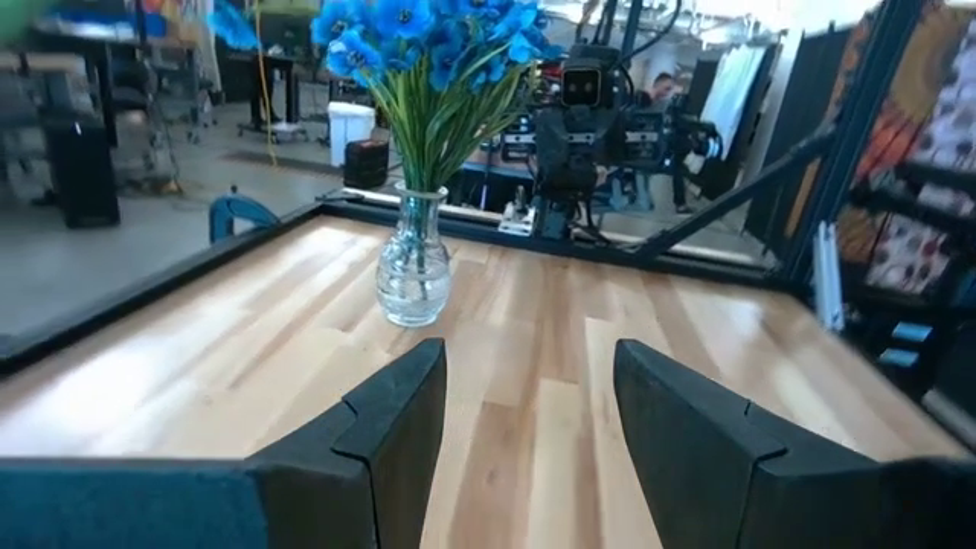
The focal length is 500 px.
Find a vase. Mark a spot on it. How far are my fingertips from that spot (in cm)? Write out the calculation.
Where the fingertips would meet: at (537, 365), depth ~ 11.0 cm
Vase: at (415, 261), depth ~ 45.3 cm
Ahead = object depth - fingertip depth = 45.3 - 11.0 = 34.3 cm
Right of the fingertips ~ -7.9 cm
Down from the fingertips ~ -3.5 cm
Distance = sqrt(ahead**2 + right**2 + down**2) = sqrt(34.3**2 + (-7.9)**2 + (-3.5)**2) = 35.4 cm
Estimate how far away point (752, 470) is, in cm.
6.0
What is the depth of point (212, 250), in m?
0.56
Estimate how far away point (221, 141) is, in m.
5.22
